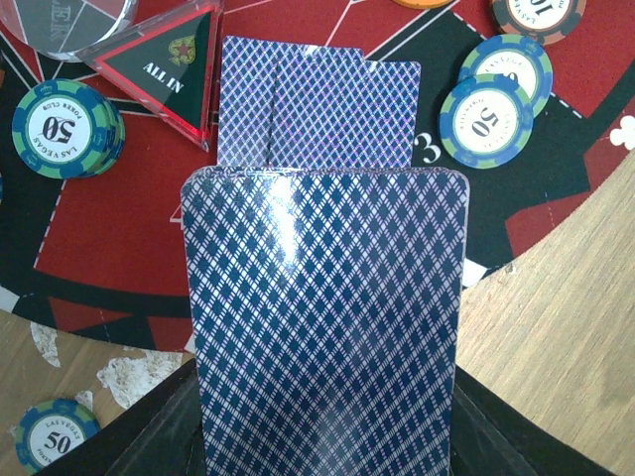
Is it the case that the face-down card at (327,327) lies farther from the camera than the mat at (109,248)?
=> Nope.
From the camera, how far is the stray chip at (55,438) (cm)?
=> It's about 18.0 cm away.
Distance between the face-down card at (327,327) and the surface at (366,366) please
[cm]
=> Best guess: 1.1 cm.
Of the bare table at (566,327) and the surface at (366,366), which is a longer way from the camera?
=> The bare table at (566,327) is further.
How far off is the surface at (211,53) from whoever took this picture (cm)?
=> The surface at (211,53) sits about 16.9 cm away.
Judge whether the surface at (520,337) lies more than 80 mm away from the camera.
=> Yep.
